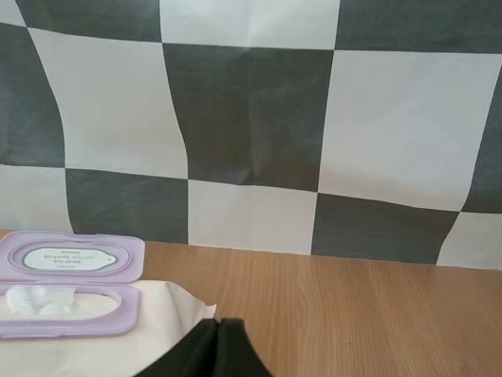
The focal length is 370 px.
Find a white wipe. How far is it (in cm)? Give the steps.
Location: (37, 299)
Edges: (5, 299), (74, 301)
Size in pixels = sqrt((74 - 5)^2 + (301 - 299)^2) = 69 px
Physical size ≈ 4.3 cm
Distance = focal length * physical size / size in pixels = 370 * 4.3 / 69 = 23.1 cm
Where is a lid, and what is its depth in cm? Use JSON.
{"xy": [27, 255], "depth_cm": 28.3}
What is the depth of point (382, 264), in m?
0.458
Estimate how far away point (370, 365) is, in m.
0.312
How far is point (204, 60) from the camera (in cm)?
34.8
